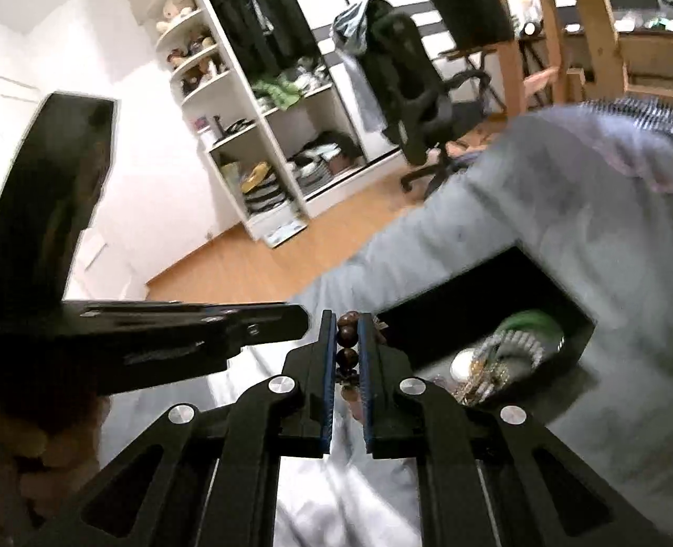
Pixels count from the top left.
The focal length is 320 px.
I want to know how far the point at (x=355, y=168) is from the box at (x=485, y=305). Report lengths in centimeters. Roughly is fine.
Answer:
209
Find which of the point at (x=274, y=208) and the box at (x=485, y=305) lies farther from the camera.
Answer:
point at (x=274, y=208)
Which is nearest the camera out of the point at (x=355, y=489) and the point at (x=355, y=168)?
Answer:
point at (x=355, y=489)
Let me check the distance from the point at (x=274, y=208) to the point at (x=435, y=241). Report lengths in centimeters. Roughly is fine.
Answer:
198
Say the depth of the point at (x=614, y=276). Report lengths in centimeters. Roughly is fine.
Answer:
24
So how far away from us is the point at (x=290, y=1) in this picture in centimeters? Roughly is fine.
Answer:
156
